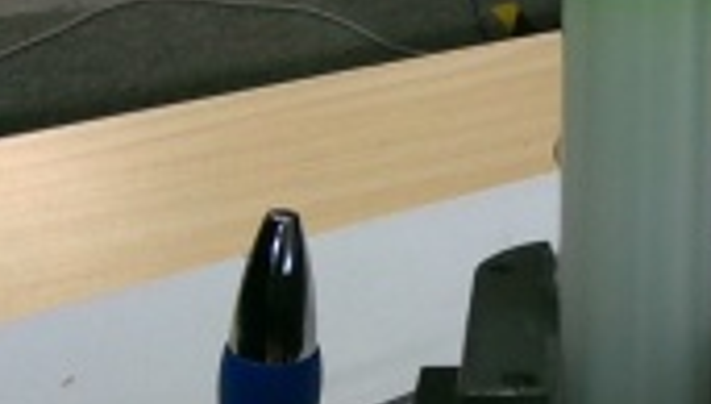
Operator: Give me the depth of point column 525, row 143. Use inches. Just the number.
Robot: 13.9
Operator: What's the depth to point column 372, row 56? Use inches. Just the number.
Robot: 59.8
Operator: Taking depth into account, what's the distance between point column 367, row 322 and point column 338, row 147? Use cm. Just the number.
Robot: 10.1
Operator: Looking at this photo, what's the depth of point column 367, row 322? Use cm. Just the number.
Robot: 26.2
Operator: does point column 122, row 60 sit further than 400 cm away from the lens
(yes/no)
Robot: no
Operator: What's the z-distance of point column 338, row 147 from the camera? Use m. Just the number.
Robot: 0.346
